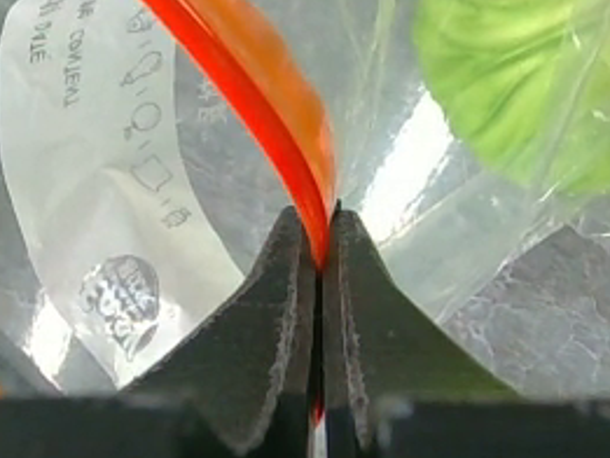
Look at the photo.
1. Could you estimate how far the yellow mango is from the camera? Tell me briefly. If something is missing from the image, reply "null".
null
